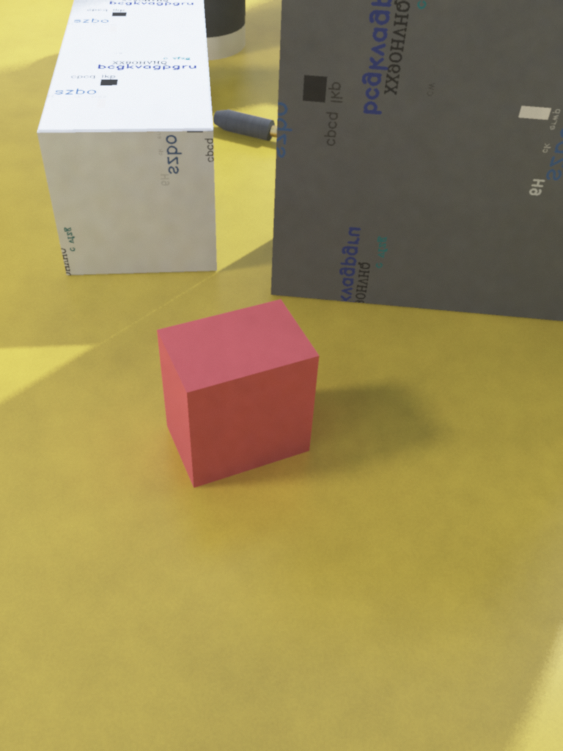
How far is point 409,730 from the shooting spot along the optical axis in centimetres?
19.5

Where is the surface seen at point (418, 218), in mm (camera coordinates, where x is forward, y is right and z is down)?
(289, 54, -61)

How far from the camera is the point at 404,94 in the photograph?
25.5 centimetres

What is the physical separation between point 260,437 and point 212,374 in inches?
1.35

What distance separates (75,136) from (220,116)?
0.519 ft

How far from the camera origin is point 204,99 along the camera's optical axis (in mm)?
303

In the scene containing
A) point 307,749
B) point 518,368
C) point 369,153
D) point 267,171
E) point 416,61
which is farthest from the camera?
point 267,171

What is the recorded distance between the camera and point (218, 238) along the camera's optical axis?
352 millimetres

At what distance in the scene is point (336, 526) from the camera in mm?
240

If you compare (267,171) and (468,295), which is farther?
(267,171)

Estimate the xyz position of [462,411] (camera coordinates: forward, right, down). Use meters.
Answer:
(0.279, 0.069, 0.013)

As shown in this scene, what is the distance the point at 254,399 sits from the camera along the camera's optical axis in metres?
0.23

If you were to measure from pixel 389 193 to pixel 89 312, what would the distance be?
0.436 ft

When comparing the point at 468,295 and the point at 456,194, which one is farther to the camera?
the point at 468,295

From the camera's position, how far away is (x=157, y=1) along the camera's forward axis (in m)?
0.38

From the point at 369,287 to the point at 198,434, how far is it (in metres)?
0.12

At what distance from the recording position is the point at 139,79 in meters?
0.31
